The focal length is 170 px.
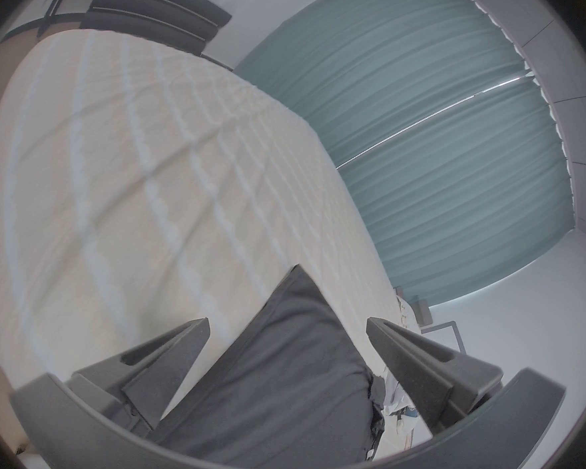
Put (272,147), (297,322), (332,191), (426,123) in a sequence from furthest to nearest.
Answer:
(426,123) > (332,191) > (272,147) > (297,322)

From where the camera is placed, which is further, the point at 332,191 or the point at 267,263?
the point at 332,191

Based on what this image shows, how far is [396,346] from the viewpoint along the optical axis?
62 mm

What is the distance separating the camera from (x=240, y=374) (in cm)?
14.4

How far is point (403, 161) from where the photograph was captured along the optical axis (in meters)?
1.222

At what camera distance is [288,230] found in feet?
1.072

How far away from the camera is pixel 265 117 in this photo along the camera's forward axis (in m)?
0.480

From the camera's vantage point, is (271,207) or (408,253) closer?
(271,207)

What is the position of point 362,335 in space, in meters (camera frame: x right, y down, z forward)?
(0.199, 0.284, 0.429)

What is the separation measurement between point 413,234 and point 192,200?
168.9cm

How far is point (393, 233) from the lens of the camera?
1447 mm

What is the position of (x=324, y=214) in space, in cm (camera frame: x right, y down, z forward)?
(9.9, -6.3, 53.7)

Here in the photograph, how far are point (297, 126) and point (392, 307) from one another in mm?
1186

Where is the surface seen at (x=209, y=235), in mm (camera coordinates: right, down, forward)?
(-96, 1, 186)

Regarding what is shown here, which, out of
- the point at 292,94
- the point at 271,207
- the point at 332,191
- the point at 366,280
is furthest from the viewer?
the point at 292,94

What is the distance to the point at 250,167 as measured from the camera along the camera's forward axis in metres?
0.305

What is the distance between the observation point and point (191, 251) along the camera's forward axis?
161mm

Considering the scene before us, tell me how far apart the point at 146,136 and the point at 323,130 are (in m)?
1.549

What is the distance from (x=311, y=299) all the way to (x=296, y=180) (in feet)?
1.030

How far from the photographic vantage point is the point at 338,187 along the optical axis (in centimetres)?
91.9

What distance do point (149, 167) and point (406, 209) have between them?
165.0 centimetres

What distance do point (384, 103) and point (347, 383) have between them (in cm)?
173.0

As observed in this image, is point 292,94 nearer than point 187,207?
No
